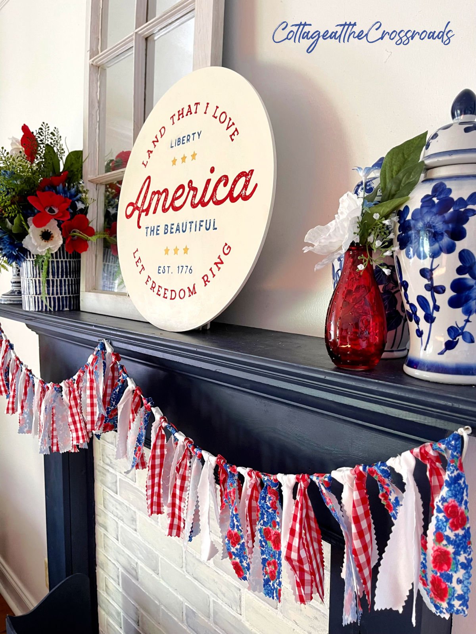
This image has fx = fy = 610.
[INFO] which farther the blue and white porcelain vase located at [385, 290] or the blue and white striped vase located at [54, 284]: blue and white striped vase
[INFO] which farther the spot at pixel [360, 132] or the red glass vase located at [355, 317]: spot at pixel [360, 132]
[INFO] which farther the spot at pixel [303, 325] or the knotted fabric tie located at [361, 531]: spot at pixel [303, 325]
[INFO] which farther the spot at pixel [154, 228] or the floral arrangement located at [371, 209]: spot at pixel [154, 228]
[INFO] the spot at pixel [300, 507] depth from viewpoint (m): 0.877
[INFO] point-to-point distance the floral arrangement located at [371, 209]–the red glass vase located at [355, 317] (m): 0.133
